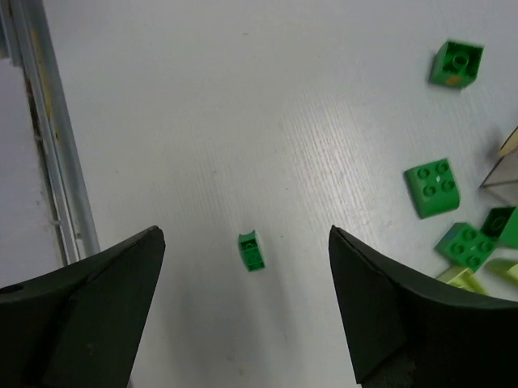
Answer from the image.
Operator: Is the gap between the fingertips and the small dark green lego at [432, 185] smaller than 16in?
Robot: yes
